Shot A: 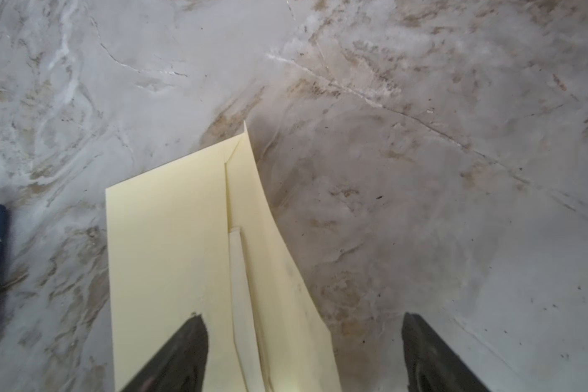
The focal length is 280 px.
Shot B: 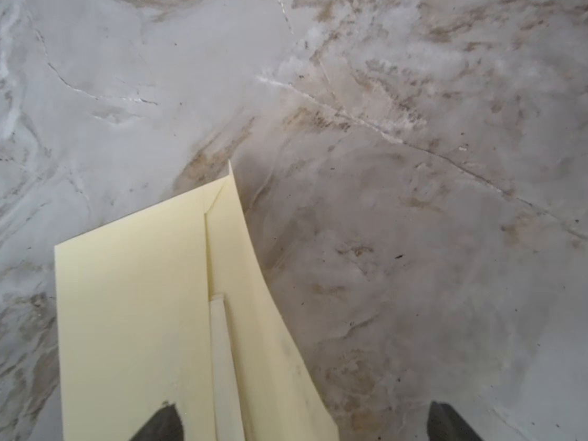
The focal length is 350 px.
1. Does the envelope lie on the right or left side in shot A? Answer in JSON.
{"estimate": "left"}
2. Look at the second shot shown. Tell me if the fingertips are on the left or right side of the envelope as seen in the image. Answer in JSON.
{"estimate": "right"}
